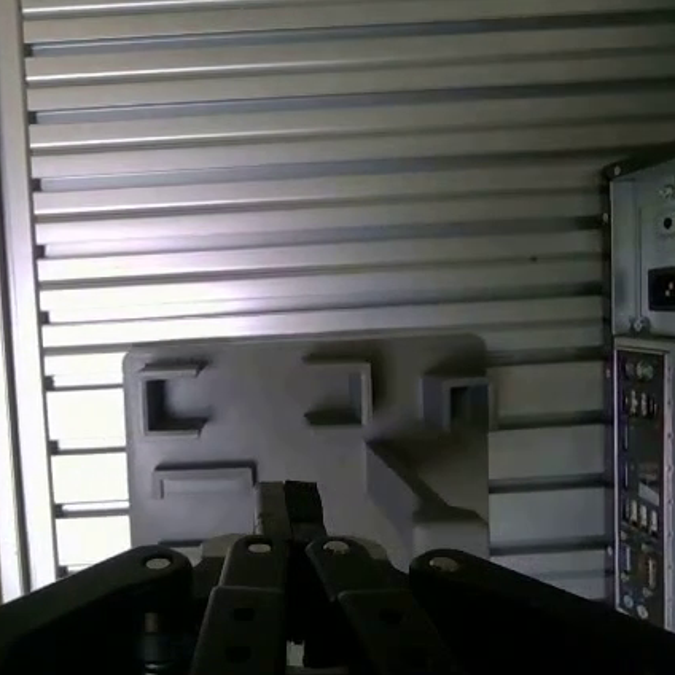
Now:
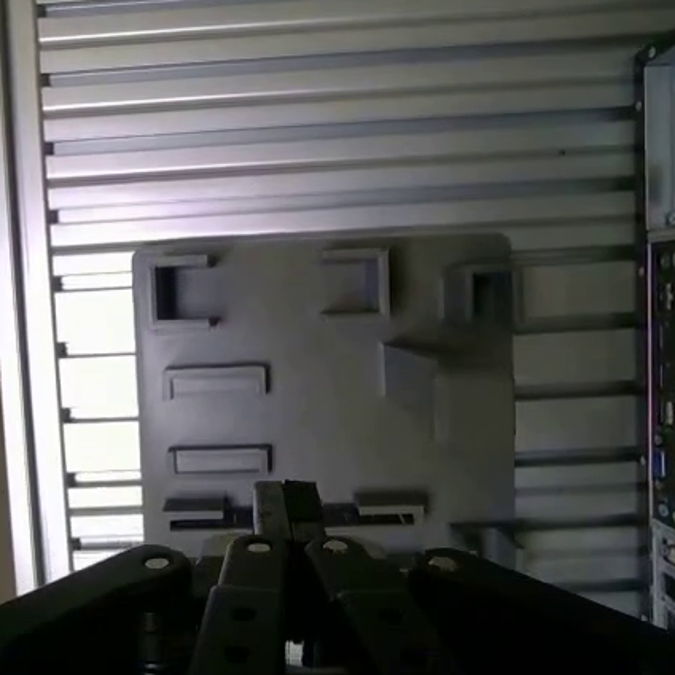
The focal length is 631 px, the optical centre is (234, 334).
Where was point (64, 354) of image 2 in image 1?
[56, 450]
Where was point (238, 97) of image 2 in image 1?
[225, 204]
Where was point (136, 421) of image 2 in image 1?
[126, 513]
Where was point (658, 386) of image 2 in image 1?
[623, 486]
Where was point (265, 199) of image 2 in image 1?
[254, 303]
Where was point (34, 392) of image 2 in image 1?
[26, 486]
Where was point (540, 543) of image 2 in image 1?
hidden
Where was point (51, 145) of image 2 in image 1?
[42, 248]
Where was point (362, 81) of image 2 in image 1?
[345, 190]
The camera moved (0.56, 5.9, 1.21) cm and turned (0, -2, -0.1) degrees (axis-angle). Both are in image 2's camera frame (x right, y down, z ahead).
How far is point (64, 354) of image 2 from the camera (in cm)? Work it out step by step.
Match in image 1: (56, 450)
Lens distortion: small
Corrected for the turn = (56, 450) rotated by (0, 2, 0.1) degrees = (79, 449)
Disparity in y = 449 − 354 = 95 px
Pixels from centre = 449 − 334 = 115 px
Depth = (focal length × move down − pixels from centre × move ahead) ÷ disparity = (631 × 5.9 − 115 × 1.21) ÷ 95 = (3722.9 − 139.15) ÷ 95 = 3583.75 ÷ 95 = 37.7 cm
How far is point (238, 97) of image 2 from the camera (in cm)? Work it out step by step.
Match in image 1: (225, 204)
Lens distortion: small
Corrected for the turn = (225, 204) rotated by (0, 2, 0.1) degrees = (247, 204)
Disparity in y = 204 − 97 = 107 px
Pixels from centre = 204 − 334 = -130 px
Depth = (focal length × move down − pixels from centre × move ahead) ÷ disparity = (631 × 5.9 − (-130) × 1.21) ÷ 107 = (3722.9 − (-157.3)) ÷ 107 = 3880.2 ÷ 107 = 36.3 cm
